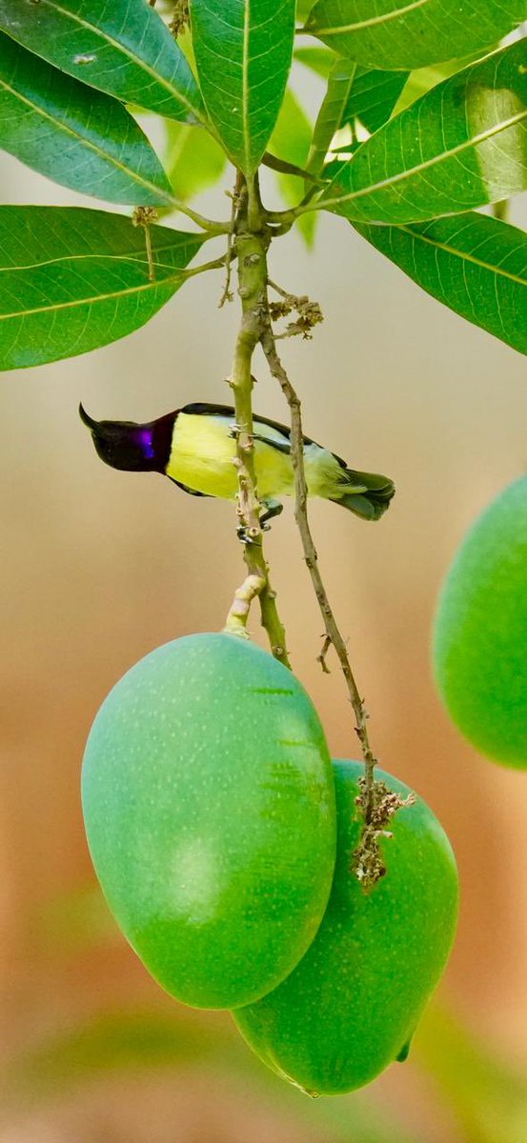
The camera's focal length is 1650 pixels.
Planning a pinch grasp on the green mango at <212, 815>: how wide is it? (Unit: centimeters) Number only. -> 5.7
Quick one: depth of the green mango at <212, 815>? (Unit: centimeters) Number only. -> 37.3
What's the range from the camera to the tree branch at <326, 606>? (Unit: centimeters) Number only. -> 40.4
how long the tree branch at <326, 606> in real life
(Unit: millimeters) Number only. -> 142
